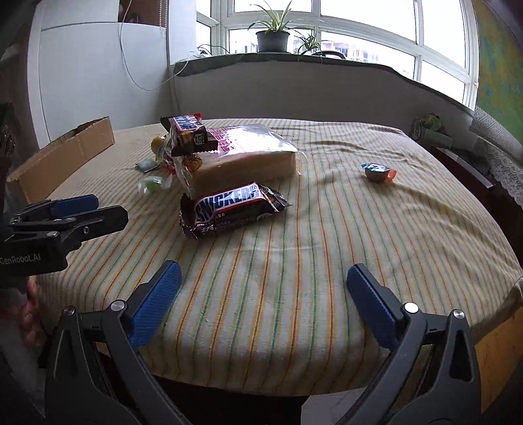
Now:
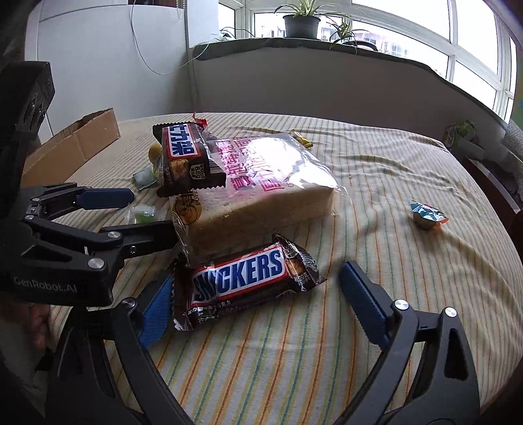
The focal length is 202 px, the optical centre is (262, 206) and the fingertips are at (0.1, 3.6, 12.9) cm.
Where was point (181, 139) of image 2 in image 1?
[185, 122]
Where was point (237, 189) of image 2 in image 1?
[225, 152]
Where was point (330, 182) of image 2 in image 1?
[293, 149]
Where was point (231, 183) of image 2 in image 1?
[221, 149]
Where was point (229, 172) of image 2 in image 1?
[219, 144]
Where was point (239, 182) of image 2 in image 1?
[227, 148]
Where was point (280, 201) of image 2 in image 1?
[256, 159]
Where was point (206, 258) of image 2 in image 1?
[205, 194]
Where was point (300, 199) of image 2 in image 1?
[271, 159]
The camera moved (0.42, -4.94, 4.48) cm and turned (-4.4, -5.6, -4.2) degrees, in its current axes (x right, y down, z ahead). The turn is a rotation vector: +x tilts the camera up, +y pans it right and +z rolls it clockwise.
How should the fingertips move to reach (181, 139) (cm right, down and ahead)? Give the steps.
Same point in image 1: (185, 122)
Lens distortion: too large to triangulate
Depth by eye ≈ 11.4 cm
Right of the camera ≈ -5.0 cm
Down from the camera ≈ -4.2 cm
From the fingertips = (right, down, depth) - fingertips = (-5.0, -4.2, 11.4) - (0.1, 3.6, 12.9) = (-5.1, -7.8, -1.5) cm
Between the fingers? no
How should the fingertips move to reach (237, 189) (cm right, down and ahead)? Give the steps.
Same point in image 1: (225, 152)
Lens distortion: small
Without the rotation = (225, 152) rotated by (4.4, 5.6, 4.2) degrees = (249, 134)
Shift in y = 134 - 189 = -55 px
Pixels from centre = 134 - 206 = -72 px
Depth = (focal length * move down - pixels from centre * move ahead) / shift = (202 * (-4.94) - (-72) * 4.48) / (-55) = (-997.88 - (-322.56)) / (-55) = -675.32 / (-55) = 12.3 cm
Right of the camera = (x - centre x) * depth / focal length = (237 - 262) * 12.3 / 202 = -1.5 cm
Down from the camera = (y - centre y) * depth / focal length = (189 - 206) * 12.3 / 202 = -1.0 cm
From the fingertips = (right, down, depth) - fingertips = (-1.5, -1.0, 12.3) - (0.1, 3.6, 12.9) = (-1.6, -4.6, -0.6) cm
Between the fingers? no
